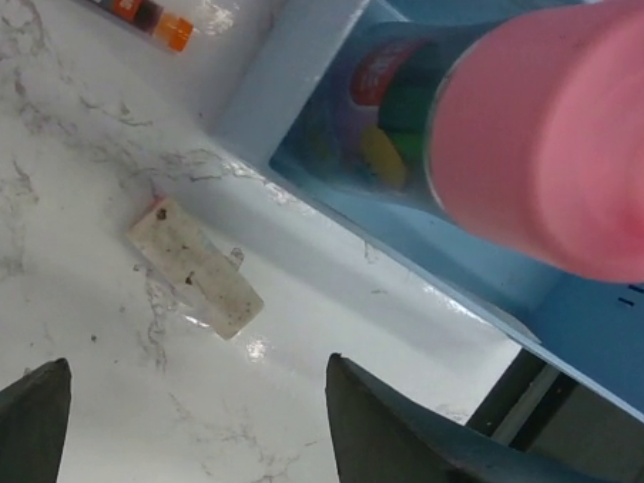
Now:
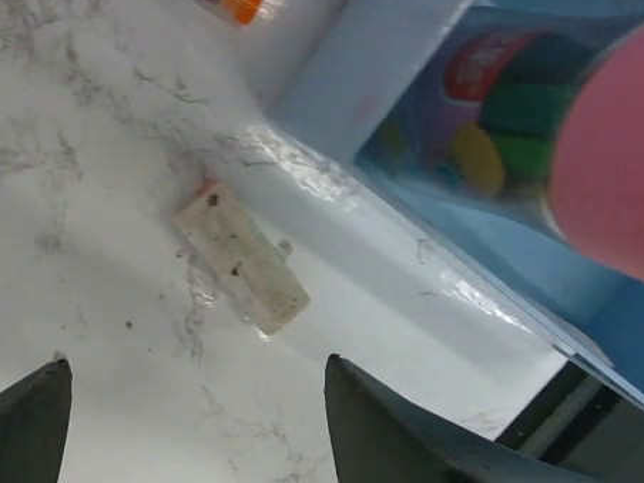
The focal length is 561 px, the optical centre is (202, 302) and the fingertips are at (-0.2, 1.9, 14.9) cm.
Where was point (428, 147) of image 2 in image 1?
[345, 150]
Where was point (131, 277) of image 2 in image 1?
[92, 292]
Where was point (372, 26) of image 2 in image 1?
[288, 45]
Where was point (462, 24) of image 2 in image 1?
[357, 37]
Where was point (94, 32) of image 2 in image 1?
[40, 66]
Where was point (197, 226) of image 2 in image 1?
[149, 240]
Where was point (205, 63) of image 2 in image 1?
[146, 89]
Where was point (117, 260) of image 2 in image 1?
[78, 277]
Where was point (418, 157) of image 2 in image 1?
[339, 161]
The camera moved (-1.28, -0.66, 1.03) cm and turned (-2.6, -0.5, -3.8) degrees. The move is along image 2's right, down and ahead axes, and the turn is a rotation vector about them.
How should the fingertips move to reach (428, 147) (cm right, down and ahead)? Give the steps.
Same point in image 1: (345, 150)
Lens distortion: small
With the camera's turn undone = (345, 150) rotated by (2.6, 0.5, 3.8) degrees = (363, 132)
Shift in x = 363 - 428 = -65 px
Pixels from centre = 363 - 202 = 161 px
Depth = (focal length * move right - pixels from centre * move ahead) / shift = (561 * (-1.28) - 161 * 1.03) / (-65) = (-718.08 - 165.83) / (-65) = -883.91 / (-65) = 13.6 cm
Right of the camera = (x - centre x) * depth / focal length = (428 - 202) * 13.6 / 561 = 5.5 cm
Down from the camera = (y - centre y) * depth / focal length = (147 - 302) * 13.6 / 561 = -3.8 cm
Offset = (right, down, depth) - fingertips = (5.5, -3.8, 13.6) - (-0.2, 1.9, 14.9) = (5.7, -5.7, -1.3) cm
Between the fingers? no
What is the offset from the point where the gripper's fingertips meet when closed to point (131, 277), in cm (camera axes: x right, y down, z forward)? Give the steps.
Same point in image 1: (92, 292)
Lens distortion: small
With the camera's turn undone = (92, 292) rotated by (2.6, 0.5, 3.8) degrees = (99, 259)
Shift in x = 99 - 131 = -32 px
Pixels from centre = 99 - 202 = -103 px
Depth = (focal length * move right - pixels from centre * move ahead) / shift = (561 * (-1.28) - (-103) * 1.03) / (-32) = (-718.08 - (-106.09)) / (-32) = -611.99 / (-32) = 19.1 cm
Right of the camera = (x - centre x) * depth / focal length = (131 - 202) * 19.1 / 561 = -2.4 cm
Down from the camera = (y - centre y) * depth / focal length = (277 - 302) * 19.1 / 561 = -0.9 cm
Offset = (right, down, depth) - fingertips = (-2.4, -0.9, 19.1) - (-0.2, 1.9, 14.9) = (-2.2, -2.8, 4.2) cm
Between the fingers? no
